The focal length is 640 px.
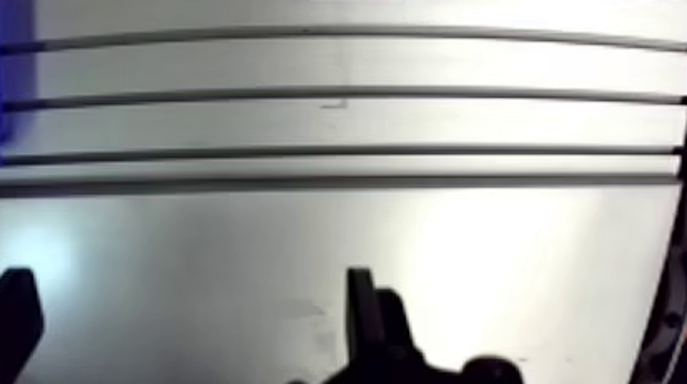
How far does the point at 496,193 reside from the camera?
1.792 feet

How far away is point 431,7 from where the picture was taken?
0.489 m

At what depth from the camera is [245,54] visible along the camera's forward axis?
49.2 cm

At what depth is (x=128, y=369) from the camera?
590mm

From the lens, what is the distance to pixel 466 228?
1.828 ft

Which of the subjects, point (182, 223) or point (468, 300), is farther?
point (468, 300)

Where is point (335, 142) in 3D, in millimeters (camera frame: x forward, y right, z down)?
(526, -7, -41)

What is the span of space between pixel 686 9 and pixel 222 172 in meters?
0.440

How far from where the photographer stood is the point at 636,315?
611mm

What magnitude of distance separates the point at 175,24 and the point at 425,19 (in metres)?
0.197

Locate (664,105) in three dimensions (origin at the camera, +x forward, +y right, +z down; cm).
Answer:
(53.6, 29.9, -8.1)

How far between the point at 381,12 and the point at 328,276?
23.4 cm

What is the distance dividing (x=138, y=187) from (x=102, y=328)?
15.3 centimetres

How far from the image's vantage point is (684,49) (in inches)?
20.58

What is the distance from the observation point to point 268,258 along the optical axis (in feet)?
1.814

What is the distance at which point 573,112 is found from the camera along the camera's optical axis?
0.532m

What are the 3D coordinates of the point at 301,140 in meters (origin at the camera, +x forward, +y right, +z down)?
(0.524, -0.034, -0.042)

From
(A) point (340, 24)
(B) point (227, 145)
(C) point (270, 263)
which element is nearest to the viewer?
(A) point (340, 24)

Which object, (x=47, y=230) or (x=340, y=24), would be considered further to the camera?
(x=47, y=230)

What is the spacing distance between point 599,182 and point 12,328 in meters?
0.523

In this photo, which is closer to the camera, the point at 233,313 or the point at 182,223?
the point at 182,223

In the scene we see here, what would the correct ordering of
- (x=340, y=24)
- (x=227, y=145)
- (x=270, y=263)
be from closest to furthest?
(x=340, y=24), (x=227, y=145), (x=270, y=263)

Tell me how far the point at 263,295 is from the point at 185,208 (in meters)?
0.108
